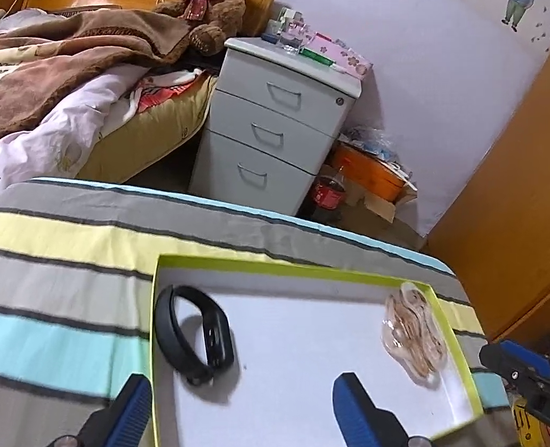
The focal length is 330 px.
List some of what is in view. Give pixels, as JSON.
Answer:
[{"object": "black wristband", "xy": [192, 334]}]

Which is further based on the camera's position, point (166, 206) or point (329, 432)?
point (166, 206)

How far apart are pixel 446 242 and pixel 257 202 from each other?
79.6 centimetres

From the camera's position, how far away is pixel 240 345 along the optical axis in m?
0.220

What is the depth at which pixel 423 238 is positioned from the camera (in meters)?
1.499

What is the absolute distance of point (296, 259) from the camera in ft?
1.042

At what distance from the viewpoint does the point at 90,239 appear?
24.2 centimetres

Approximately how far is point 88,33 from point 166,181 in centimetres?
62.1

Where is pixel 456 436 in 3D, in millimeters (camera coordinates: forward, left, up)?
(226, -180, -186)

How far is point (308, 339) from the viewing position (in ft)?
0.809

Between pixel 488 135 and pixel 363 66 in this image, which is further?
pixel 488 135

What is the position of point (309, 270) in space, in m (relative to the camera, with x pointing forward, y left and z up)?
(0.266, -0.028, -0.038)

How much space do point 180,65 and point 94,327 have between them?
971 mm

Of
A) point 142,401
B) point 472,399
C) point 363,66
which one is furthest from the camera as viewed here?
point 363,66

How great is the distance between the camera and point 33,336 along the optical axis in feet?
0.535

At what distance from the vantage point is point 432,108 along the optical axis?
121.3cm

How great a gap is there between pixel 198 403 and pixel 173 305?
0.064m

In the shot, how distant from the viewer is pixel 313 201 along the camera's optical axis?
1.184m
